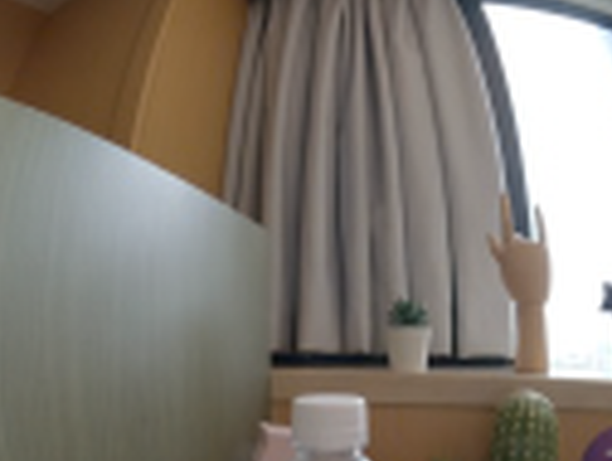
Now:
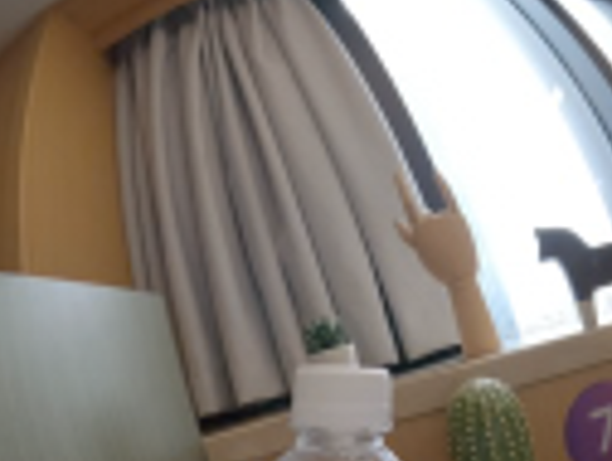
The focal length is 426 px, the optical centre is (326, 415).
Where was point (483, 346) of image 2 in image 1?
[533, 365]
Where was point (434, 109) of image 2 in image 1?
[540, 138]
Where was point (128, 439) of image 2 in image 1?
[220, 351]
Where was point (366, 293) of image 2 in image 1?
[440, 286]
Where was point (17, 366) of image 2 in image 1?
[154, 256]
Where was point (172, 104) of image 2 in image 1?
[303, 56]
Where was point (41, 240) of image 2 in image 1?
[151, 144]
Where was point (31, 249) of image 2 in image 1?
[140, 150]
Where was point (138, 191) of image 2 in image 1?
[247, 126]
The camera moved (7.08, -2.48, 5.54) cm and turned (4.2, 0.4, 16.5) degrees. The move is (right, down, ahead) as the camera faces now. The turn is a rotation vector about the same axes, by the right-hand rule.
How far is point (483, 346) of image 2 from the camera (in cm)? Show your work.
In image 1: (533, 365)
Lens distortion: too large to triangulate
Depth ≈ 53.5 cm
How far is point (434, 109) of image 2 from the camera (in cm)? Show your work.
In image 1: (540, 138)
Lens distortion: too large to triangulate
Depth ≈ 93.6 cm
